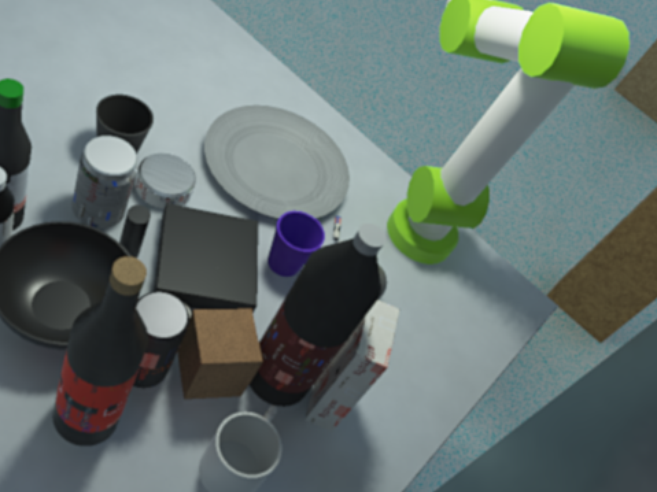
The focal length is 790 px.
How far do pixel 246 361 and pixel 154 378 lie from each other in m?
0.116

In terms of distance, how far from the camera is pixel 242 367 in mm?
924

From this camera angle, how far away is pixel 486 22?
1098 millimetres

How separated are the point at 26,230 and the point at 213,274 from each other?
0.244 m

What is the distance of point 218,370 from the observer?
3.006 feet

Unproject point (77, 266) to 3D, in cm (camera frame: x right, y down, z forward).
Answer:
(-32.4, 2.7, 100.2)

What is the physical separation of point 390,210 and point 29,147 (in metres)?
0.593

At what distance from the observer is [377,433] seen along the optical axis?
103.4 cm

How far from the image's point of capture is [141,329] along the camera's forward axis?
2.483 feet

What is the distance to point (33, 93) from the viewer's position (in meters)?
1.164

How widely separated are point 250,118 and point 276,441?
23.07 inches

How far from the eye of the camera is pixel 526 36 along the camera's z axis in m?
0.974

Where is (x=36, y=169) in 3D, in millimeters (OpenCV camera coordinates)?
(-410, -108, 1084)

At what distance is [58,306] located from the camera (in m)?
0.968

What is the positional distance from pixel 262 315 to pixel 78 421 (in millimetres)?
315

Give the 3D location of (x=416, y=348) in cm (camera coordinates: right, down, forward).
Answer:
(12.6, 14.8, 114.1)

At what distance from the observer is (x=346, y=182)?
1265 mm

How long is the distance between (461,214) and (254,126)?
0.367m
